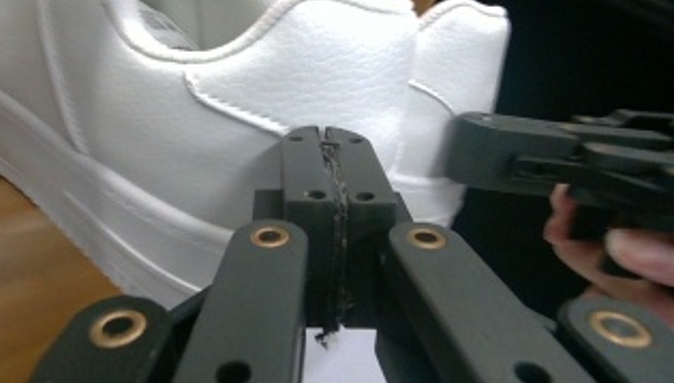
**how far away is the spot at pixel column 416, row 253 from the camera in this shot
Round it.**
Estimated at 8cm.

**Range to the spot at pixel column 495, row 129? Round it.**
Depth: 17cm.

**How far is the spot at pixel column 426, row 159 from where the picture was taken? Round it.**
Depth: 18cm.

**Quick one: depth of the spot at pixel column 294, row 234? Round it.**
8cm.

**Determine the distance from the spot at pixel column 118, row 108 to the spot at pixel column 90, row 191. Round it.**
I'd say 4cm.

**Tell me the distance from the camera to the spot at pixel column 90, row 191. Round it.**
The camera is 14cm from the spot at pixel column 90, row 191.

